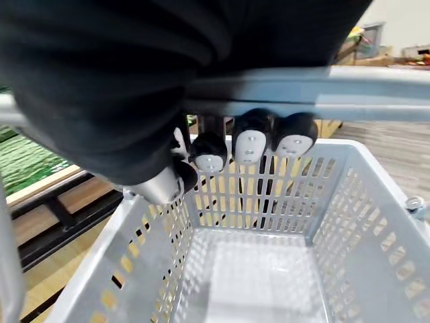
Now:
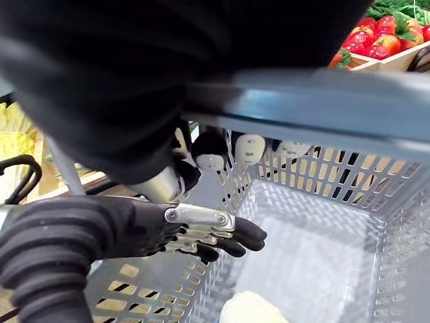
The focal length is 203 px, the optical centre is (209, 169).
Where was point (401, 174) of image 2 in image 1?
[317, 176]
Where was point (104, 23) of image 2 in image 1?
on the gripper
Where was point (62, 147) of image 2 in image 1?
on the gripper
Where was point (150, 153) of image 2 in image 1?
on the gripper
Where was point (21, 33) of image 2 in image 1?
on the gripper
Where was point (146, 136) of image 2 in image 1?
on the gripper
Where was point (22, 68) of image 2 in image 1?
on the gripper
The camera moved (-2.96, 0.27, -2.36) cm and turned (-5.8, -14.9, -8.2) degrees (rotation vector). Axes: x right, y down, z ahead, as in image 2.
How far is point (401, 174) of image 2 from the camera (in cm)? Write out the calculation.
In image 1: (317, 176)
Lens distortion: small
With the camera's turn undone = (317, 176) rotated by (5.8, 14.9, 8.2) degrees = (396, 177)
Disparity in x = 396 - 401 = -5 px, too small to triangulate
Estimated depth: about 23.3 cm
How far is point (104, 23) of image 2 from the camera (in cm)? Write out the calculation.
In image 1: it moves with the camera, so can't triangulate
Estimated depth: about 3.8 cm
